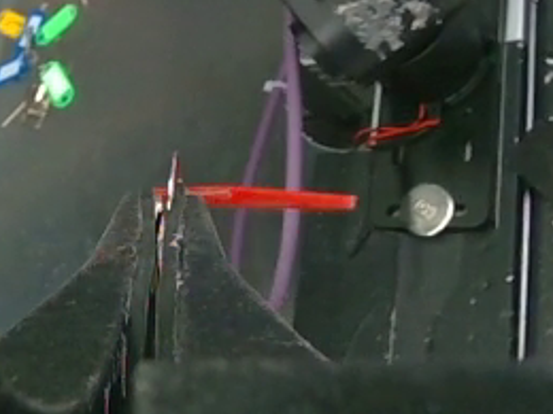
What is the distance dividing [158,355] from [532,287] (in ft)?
1.26

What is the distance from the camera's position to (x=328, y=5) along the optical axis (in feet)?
1.24

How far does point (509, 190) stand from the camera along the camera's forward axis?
17.85 inches

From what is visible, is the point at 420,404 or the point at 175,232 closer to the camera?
the point at 420,404

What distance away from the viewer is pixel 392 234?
0.48 m

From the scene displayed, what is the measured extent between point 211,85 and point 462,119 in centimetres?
19.2

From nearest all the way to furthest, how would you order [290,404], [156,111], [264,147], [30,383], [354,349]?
[290,404], [30,383], [354,349], [264,147], [156,111]

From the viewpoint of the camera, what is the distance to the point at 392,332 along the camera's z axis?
46.3 centimetres

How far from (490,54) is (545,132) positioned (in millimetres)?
52

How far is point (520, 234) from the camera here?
0.45 m

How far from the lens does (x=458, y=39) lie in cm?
43.3

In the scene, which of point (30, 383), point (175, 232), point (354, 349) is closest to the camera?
point (30, 383)

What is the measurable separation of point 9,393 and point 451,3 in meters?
0.37

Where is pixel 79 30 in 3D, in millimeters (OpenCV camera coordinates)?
(-167, -150, 690)

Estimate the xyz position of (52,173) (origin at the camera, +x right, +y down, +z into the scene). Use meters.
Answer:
(-0.178, -0.027, 0.652)

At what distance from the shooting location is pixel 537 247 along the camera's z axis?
44.5 centimetres

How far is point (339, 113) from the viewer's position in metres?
0.52

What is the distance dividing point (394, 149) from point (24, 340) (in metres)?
0.42

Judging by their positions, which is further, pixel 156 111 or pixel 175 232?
pixel 156 111

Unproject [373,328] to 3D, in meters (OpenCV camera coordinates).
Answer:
(0.051, 0.064, 0.469)

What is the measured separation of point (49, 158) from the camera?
659 millimetres

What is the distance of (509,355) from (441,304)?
0.139ft
